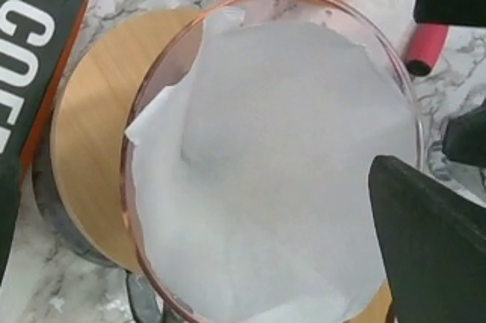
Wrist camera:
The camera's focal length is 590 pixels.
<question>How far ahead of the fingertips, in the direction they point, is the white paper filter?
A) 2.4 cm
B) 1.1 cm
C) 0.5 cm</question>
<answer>A)</answer>
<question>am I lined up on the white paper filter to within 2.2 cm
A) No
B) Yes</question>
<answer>A)</answer>
